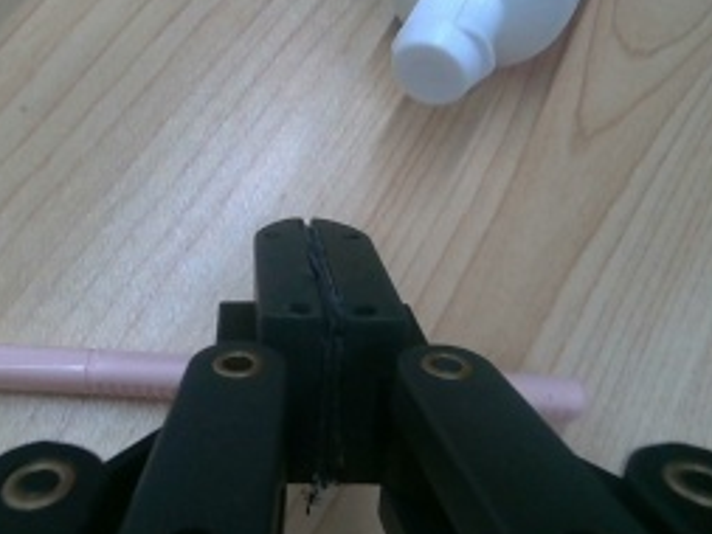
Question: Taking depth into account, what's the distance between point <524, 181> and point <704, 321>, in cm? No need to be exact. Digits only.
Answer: 5

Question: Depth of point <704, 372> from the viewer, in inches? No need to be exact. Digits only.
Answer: 5

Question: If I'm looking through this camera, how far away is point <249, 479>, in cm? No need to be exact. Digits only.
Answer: 6

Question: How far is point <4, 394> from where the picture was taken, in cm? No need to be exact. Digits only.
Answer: 10

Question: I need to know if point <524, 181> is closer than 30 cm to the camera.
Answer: Yes.

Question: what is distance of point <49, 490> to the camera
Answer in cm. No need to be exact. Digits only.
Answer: 6

